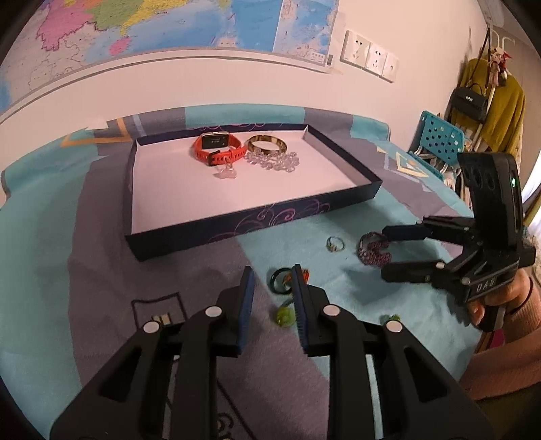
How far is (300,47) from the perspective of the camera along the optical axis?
0.315 meters

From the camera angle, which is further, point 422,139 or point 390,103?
point 422,139

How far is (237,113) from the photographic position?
35.0cm

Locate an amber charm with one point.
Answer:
(305, 276)

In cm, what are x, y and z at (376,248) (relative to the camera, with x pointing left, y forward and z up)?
(-11.2, 20.1, -3.1)

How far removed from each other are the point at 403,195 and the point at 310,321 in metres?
0.320

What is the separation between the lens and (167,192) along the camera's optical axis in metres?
0.206

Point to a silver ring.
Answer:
(335, 244)

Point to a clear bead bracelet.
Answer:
[272,161]

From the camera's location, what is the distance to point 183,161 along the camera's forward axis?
0.252 metres

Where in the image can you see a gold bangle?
[267, 144]

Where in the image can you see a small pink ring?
(225, 173)

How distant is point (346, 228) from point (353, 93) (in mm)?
441

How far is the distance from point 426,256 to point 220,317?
25.3 cm

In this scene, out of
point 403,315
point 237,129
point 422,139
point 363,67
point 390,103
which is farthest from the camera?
point 422,139

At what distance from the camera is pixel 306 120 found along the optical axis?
1.408 feet

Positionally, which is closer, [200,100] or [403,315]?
[403,315]

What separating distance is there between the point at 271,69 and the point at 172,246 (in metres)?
0.369

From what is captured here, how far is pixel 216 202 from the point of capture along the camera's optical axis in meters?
0.210

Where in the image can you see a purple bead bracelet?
(374, 250)

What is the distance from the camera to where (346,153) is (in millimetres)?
300

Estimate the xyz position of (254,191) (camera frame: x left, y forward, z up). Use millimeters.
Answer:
(19, 234, 31)

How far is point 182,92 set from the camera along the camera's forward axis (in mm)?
289
